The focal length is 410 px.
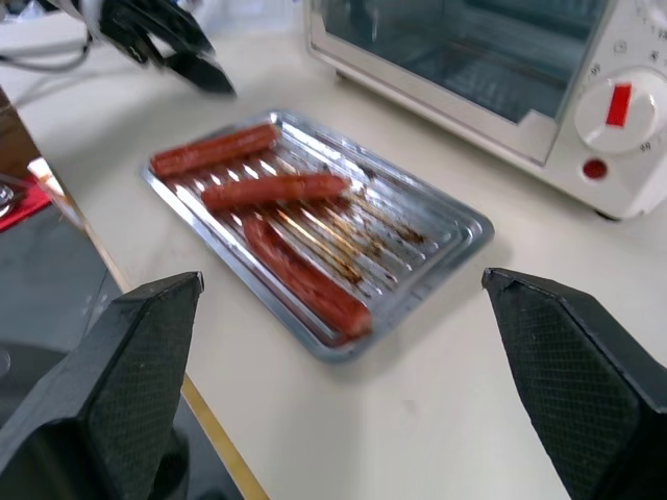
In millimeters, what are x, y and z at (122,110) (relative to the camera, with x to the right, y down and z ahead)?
(-207, -140, 409)

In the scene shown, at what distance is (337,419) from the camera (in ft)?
0.636

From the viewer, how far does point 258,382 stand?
0.210 m

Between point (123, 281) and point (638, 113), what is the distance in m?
0.313

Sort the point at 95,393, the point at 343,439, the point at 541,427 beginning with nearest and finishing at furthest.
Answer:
the point at 95,393 → the point at 541,427 → the point at 343,439

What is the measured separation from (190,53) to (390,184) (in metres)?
0.211

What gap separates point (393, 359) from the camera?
0.212 meters

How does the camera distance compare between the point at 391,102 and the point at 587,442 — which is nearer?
the point at 587,442

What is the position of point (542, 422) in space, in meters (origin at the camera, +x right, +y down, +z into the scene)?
(0.041, 0.033, 0.078)

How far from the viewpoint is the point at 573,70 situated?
0.245m

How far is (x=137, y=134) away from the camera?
1.231 ft

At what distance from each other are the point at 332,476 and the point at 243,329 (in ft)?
0.301

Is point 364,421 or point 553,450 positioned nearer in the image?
point 553,450

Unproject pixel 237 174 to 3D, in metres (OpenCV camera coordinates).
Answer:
(-0.072, -0.059, 0.324)

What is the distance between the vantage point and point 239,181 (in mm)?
287

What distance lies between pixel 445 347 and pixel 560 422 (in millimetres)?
145

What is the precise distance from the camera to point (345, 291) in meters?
0.229

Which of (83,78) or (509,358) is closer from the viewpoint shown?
(509,358)

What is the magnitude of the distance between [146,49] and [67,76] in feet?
0.735

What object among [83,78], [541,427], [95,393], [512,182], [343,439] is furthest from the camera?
[83,78]

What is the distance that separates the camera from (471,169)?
0.328 metres

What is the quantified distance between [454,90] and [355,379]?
0.233m

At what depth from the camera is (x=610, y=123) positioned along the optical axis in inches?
9.25
